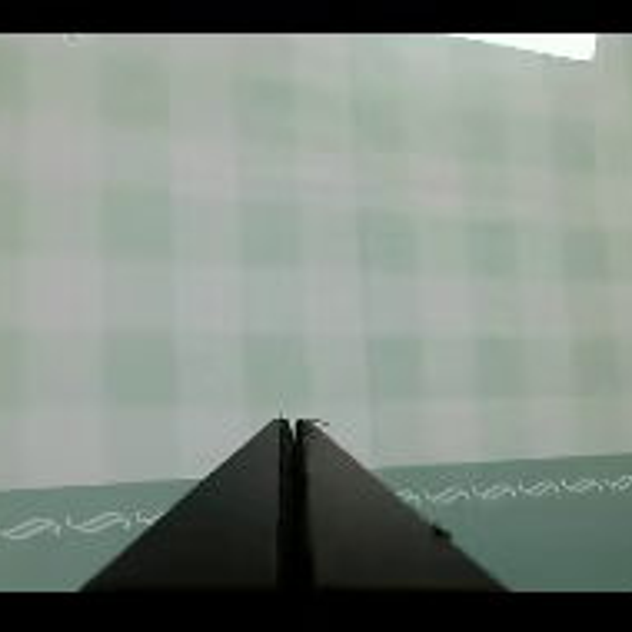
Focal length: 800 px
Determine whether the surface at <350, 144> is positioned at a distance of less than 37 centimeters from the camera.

nope

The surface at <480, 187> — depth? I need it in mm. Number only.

527

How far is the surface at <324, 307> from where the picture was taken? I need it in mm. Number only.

468

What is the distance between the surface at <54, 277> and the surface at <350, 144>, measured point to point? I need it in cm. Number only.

19.6

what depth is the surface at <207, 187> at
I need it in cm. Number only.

45.0

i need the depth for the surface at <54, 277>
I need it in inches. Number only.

16.1

